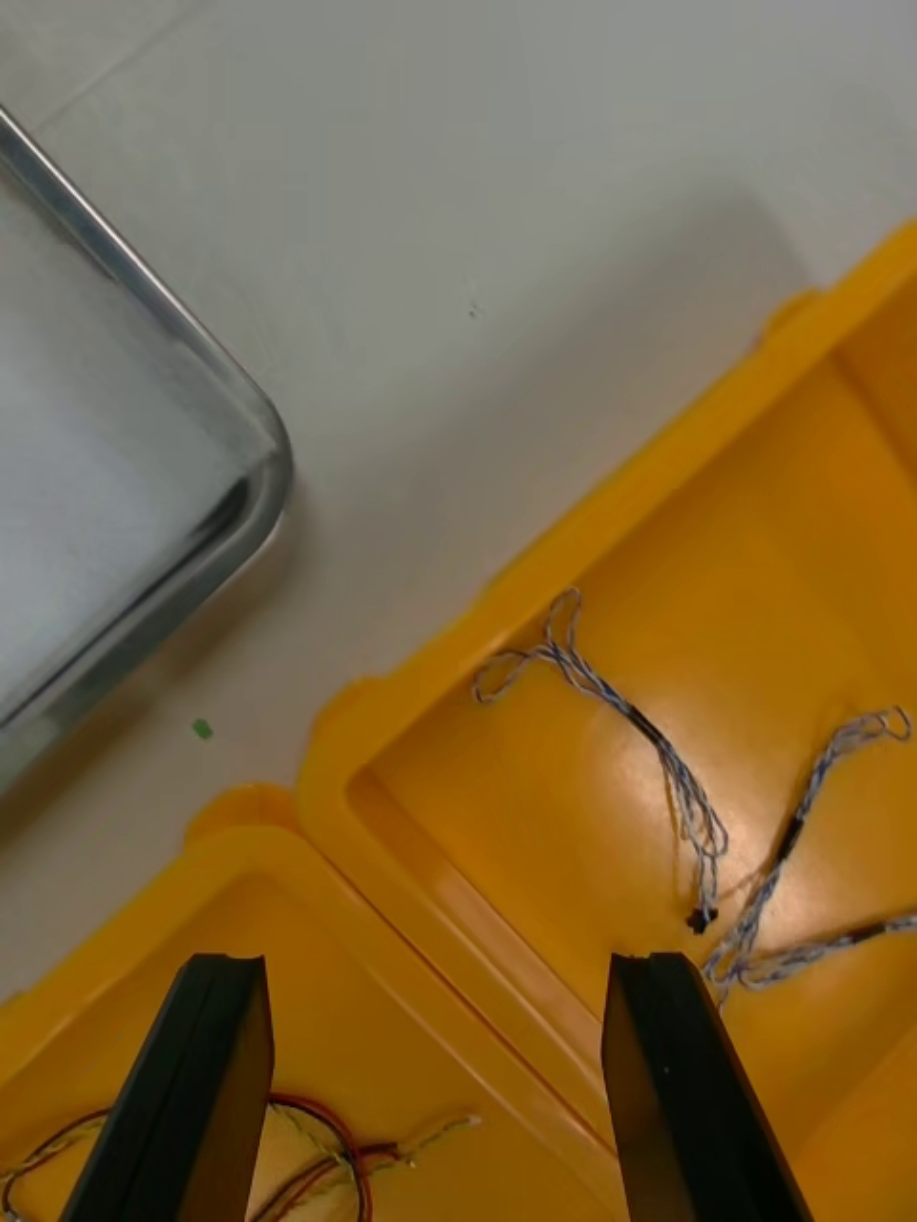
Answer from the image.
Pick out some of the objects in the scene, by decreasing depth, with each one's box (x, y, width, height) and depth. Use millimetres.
- gray twisted cable: [736, 911, 181, 80]; 341 mm
- gray twisted cable: [474, 588, 254, 346]; 328 mm
- yellow plastic bin: [298, 225, 619, 993]; 325 mm
- red and black wire: [0, 1092, 403, 130]; 305 mm
- yellow plastic bin: [0, 787, 625, 435]; 305 mm
- small green scrap: [191, 718, 23, 23]; 285 mm
- silver metal tray: [0, 109, 292, 683]; 267 mm

